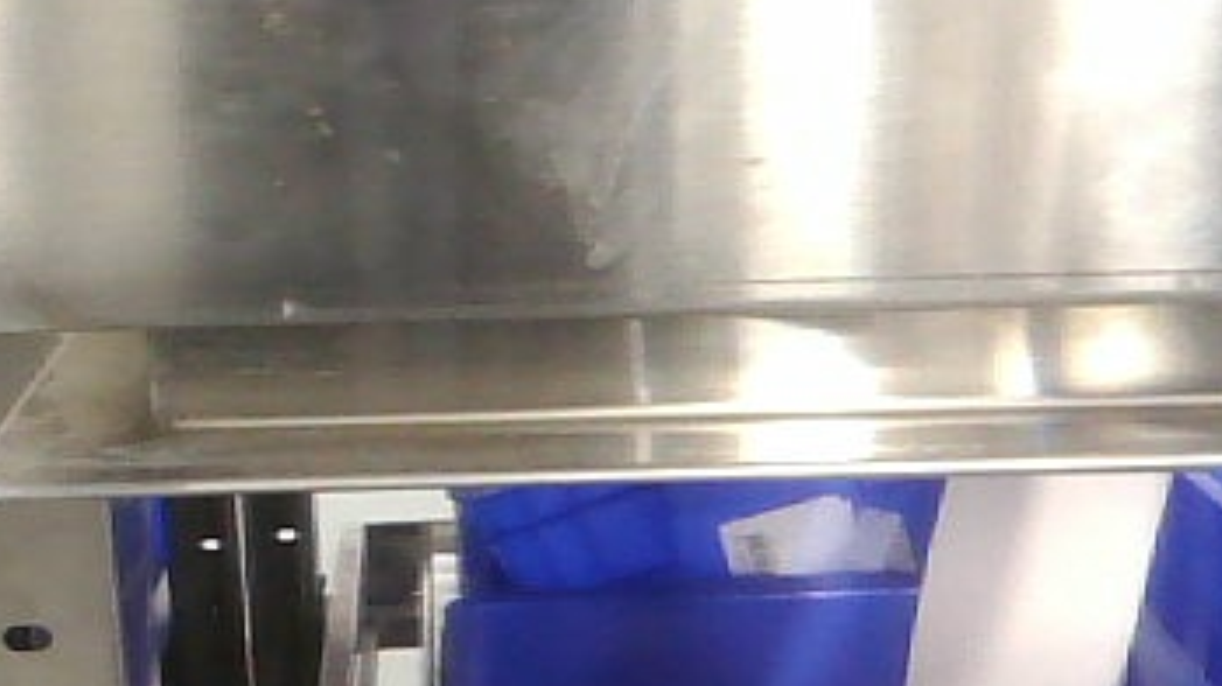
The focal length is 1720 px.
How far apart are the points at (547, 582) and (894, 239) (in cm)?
67.3
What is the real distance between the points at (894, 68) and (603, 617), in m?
0.66
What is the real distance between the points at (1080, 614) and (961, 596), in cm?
5.8
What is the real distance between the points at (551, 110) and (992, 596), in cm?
66.8
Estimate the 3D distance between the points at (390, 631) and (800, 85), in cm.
115.4
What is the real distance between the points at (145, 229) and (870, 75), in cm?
12.1
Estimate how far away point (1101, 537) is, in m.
0.86
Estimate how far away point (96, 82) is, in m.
0.28
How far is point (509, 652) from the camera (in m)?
0.91
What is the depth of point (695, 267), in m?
0.29
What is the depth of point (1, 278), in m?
0.28
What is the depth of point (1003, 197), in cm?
28.7
